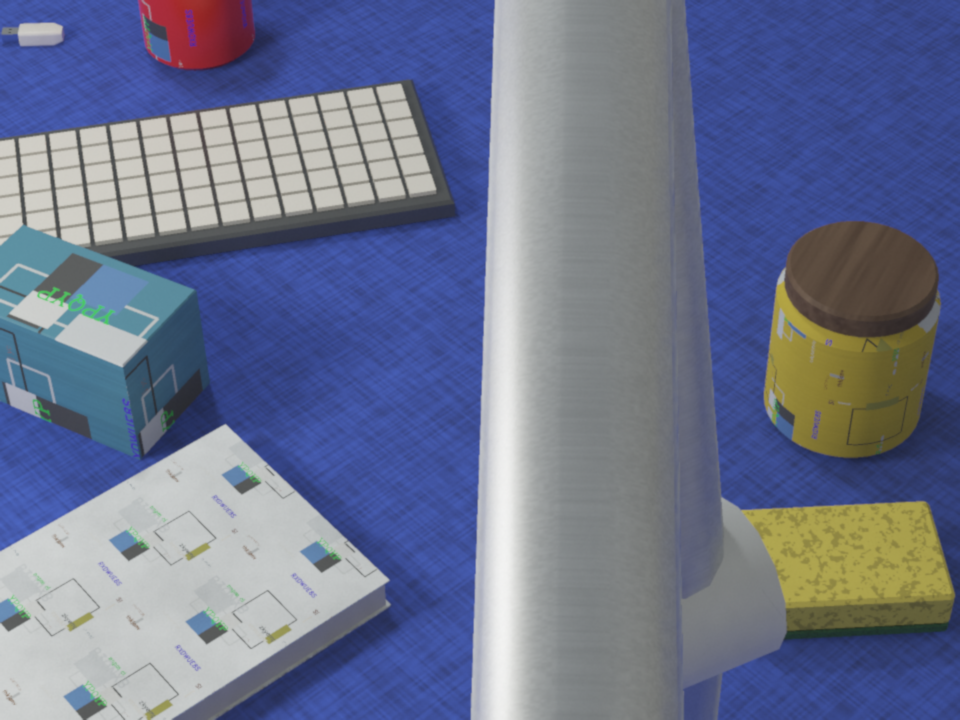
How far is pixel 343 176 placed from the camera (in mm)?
1248

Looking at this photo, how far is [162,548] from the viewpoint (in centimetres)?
103.0

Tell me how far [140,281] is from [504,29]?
1.864ft

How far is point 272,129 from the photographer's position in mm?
1283

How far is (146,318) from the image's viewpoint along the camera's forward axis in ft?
3.54

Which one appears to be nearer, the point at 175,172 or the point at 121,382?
the point at 121,382

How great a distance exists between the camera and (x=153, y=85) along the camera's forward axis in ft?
4.42

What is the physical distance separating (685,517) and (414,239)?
20.11 inches

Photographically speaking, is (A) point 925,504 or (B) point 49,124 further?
(B) point 49,124

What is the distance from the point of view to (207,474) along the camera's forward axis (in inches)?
41.98

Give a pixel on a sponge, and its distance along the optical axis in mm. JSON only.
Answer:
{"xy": [858, 568], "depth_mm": 1005}

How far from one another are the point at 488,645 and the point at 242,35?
93.0cm

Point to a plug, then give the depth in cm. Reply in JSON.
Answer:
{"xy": [34, 34], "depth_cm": 137.2}

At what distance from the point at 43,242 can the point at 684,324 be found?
0.52 metres

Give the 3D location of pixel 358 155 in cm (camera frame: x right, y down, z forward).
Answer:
(-7.5, -12.7, 126.3)

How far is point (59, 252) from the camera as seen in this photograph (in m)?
1.12

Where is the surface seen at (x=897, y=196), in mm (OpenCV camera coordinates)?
(257, -100, 1254)

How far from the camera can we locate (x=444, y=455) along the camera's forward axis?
3.614ft

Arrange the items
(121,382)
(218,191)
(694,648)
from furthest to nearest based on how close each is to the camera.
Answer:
(218,191), (121,382), (694,648)
